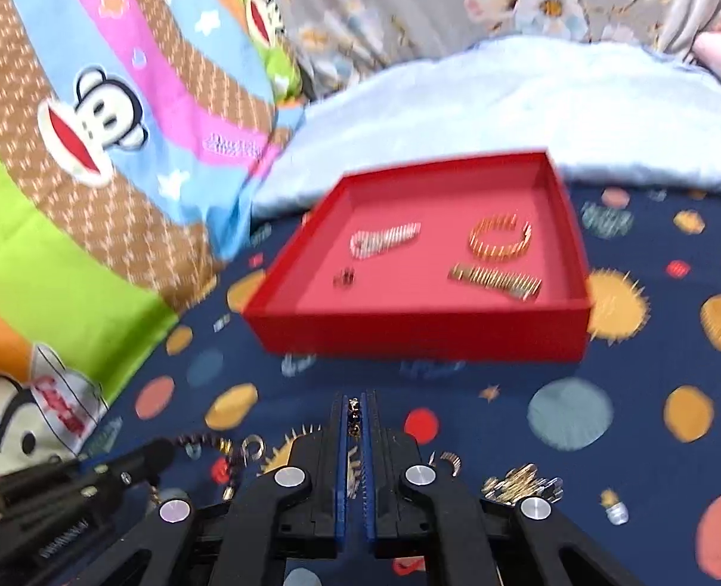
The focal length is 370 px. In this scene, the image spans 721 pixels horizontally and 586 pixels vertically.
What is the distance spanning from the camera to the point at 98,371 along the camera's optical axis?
1.056 feet

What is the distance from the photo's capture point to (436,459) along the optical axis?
188mm

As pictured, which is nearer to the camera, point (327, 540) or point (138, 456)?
point (327, 540)

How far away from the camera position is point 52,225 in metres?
0.347

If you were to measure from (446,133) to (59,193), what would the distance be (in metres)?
0.551

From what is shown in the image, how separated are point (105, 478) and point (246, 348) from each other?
0.206m

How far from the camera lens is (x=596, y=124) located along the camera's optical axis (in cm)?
39.7

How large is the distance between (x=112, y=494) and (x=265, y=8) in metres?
1.136

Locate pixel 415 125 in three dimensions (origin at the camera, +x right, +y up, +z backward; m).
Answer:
(0.089, 0.270, -0.549)

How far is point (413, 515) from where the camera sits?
0.225 feet

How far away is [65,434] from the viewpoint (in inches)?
11.19

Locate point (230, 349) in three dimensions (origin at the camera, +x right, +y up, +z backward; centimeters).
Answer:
(-12.0, -5.1, -32.6)

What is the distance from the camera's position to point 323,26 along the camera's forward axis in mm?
955

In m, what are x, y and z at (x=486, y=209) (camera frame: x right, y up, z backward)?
(0.132, 0.089, -0.366)

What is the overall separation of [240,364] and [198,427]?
0.067 metres

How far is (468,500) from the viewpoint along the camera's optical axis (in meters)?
0.067

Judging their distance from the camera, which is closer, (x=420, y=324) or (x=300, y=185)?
(x=420, y=324)

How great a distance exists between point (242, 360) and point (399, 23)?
1089mm

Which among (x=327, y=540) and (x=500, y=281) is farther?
(x=500, y=281)

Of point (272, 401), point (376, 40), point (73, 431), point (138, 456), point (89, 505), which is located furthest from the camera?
point (376, 40)

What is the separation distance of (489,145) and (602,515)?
1.355 ft

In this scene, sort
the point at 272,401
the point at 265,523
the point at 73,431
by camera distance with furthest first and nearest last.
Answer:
the point at 73,431 → the point at 272,401 → the point at 265,523

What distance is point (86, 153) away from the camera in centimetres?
41.4
